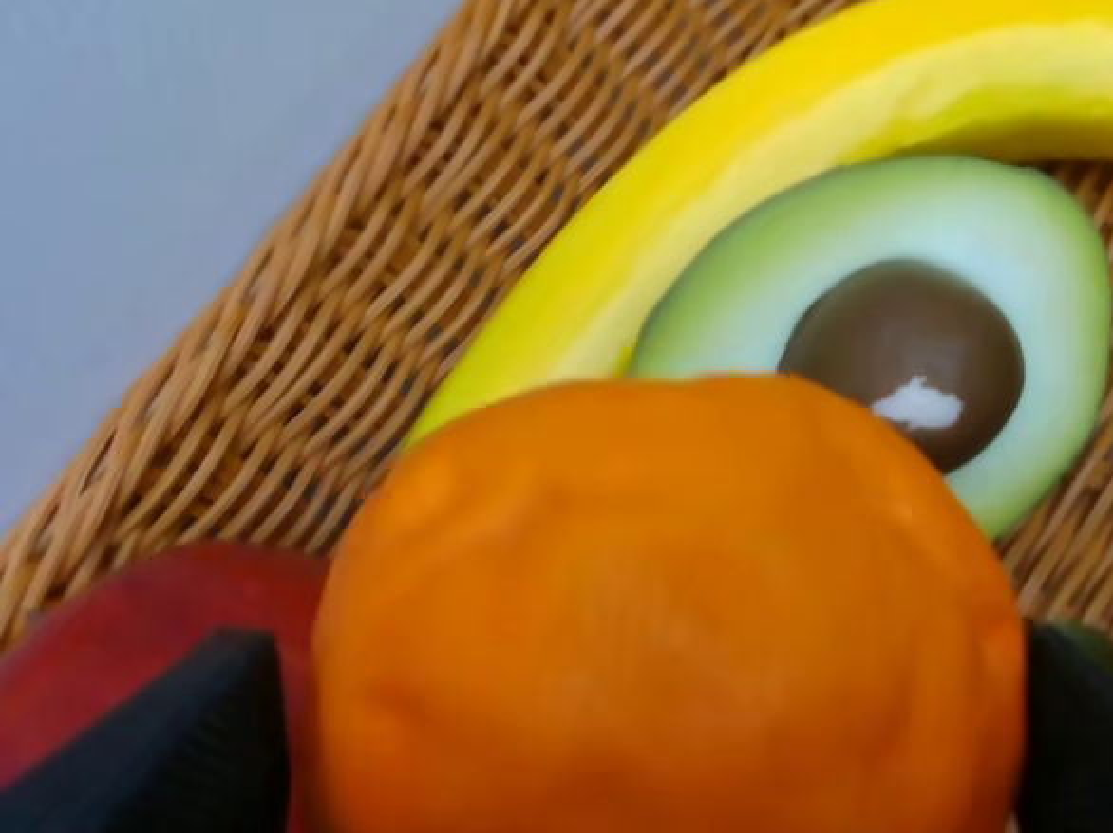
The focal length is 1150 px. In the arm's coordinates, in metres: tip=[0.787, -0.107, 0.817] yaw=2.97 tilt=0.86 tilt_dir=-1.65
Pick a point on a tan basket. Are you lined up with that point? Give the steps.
Tan basket: pixel (255, 435)
Going straight down, the gripper lands at: (676, 728)
Gap right in the picture ≈ -0.075 m
Gap up in the picture ≈ 0.055 m
Picture right, in the arm's axes = (cos(yaw), sin(yaw)) = (cos(2.97), sin(2.97)) = (-0.985, 0.171)
Picture up, in the arm's axes = (-sin(yaw), cos(yaw)) = (-0.171, -0.985)
Move = gap right × picture right + gap up × picture up = -0.075 × (-0.985, 0.171) + 0.055 × (-0.171, -0.985) = (0.064, -0.067) m
Target = tip + move = (0.787, -0.107) + (0.064, -0.067) = (0.851, -0.174) m
Distance to move = √(0.064² + (-0.067)²) = 0.093 m
Lined up (within 0.02 m)? 0.093 ≥ 0.02, so no
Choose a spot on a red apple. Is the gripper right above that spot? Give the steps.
Red apple: pixel (111, 638)
Going straight down, the gripper lands at: (676, 728)
Gap right in the picture ≈ -0.066 m
Gap up in the picture ≈ 0.008 m
Picture right, in the arm's axes = (cos(yaw), sin(yaw)) = (cos(2.97), sin(2.97)) = (-0.985, 0.171)
Picture up, in the arm's axes = (-sin(yaw), cos(yaw)) = (-0.171, -0.985)
Move = gap right × picture right + gap up × picture up = -0.066 × (-0.985, 0.171) + 0.008 × (-0.171, -0.985) = (0.064, -0.019) m
Target = tip + move = (0.787, -0.107) + (0.064, -0.019) = (0.851, -0.126) m
Distance to move = √(0.064² + (-0.019)²) = 0.067 m
Lined up (within 0.02 m)? 0.067 ≥ 0.02, so no
